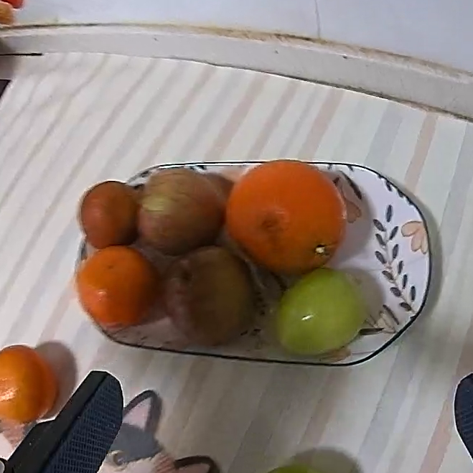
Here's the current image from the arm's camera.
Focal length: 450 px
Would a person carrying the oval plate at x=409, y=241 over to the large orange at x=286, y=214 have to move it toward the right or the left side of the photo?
left
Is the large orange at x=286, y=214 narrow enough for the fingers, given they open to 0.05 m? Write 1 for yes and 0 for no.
0
